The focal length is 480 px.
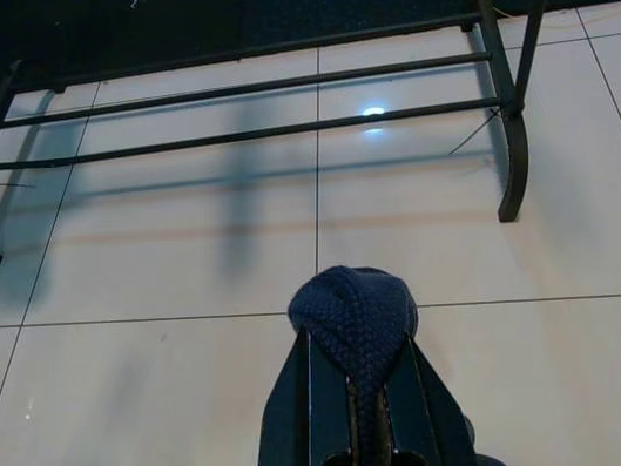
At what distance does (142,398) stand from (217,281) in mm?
231

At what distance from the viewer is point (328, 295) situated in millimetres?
92

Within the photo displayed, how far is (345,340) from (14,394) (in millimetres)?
942

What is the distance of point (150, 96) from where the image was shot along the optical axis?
113.6cm

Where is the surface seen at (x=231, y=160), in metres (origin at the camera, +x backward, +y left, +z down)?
(-0.984, 0.162, -0.151)

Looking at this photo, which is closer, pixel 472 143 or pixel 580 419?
pixel 580 419

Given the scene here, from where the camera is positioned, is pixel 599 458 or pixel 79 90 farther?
pixel 79 90

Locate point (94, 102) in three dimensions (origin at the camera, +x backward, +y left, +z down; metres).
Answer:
(-1.162, 0.530, -0.320)

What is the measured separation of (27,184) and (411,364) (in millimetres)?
1185

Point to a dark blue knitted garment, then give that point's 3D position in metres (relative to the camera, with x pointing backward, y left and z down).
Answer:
(352, 308), at (-0.086, -0.008, 0.014)

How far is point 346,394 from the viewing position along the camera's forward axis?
0.248ft

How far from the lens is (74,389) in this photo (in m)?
0.803

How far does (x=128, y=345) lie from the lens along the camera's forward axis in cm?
82.4

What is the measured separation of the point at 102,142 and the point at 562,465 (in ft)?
3.493

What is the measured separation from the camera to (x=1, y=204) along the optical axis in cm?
104.4

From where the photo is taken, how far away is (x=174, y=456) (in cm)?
72.0

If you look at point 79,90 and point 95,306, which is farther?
point 79,90

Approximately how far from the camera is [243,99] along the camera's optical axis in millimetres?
1063
